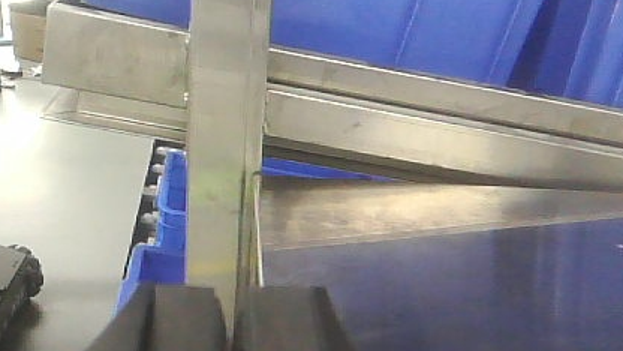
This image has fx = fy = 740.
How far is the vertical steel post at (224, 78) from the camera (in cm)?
57.7
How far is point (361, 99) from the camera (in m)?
0.630
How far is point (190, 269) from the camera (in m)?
0.632
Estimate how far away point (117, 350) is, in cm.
9.4
